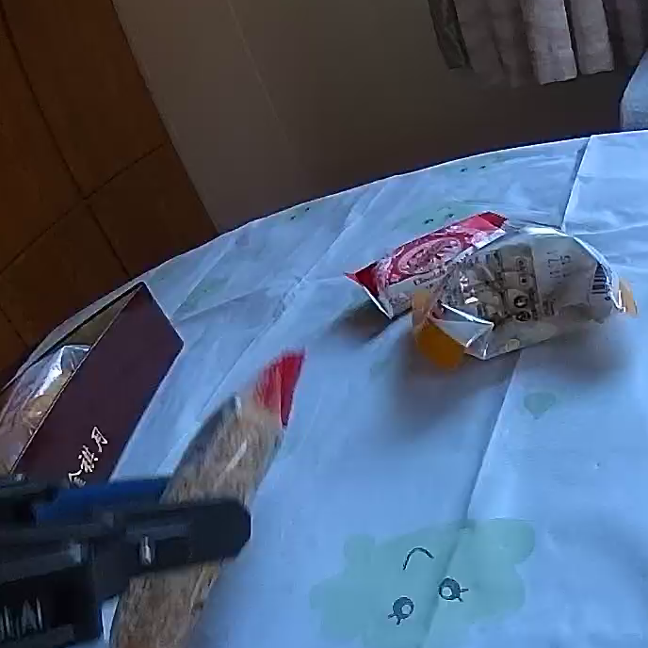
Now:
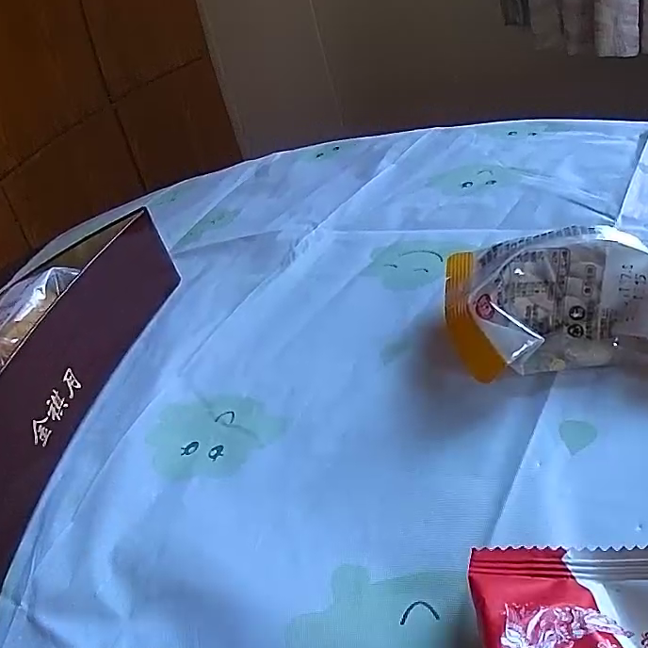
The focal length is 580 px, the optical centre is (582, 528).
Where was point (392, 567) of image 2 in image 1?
[393, 530]
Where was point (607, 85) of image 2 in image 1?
[552, 110]
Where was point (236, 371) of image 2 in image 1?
hidden
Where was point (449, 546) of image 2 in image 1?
[439, 505]
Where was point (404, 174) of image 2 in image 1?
[372, 222]
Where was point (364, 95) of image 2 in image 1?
[327, 158]
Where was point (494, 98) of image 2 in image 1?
[450, 142]
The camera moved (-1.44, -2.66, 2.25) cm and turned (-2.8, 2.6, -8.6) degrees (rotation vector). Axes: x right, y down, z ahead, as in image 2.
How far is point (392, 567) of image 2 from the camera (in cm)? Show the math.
Match in image 1: (393, 530)
Lens distortion: too large to triangulate
Depth by eye ~ 14.2 cm
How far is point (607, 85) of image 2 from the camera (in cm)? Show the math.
Match in image 1: (552, 110)
Lens distortion: too large to triangulate
Depth by eye ~ 97.2 cm
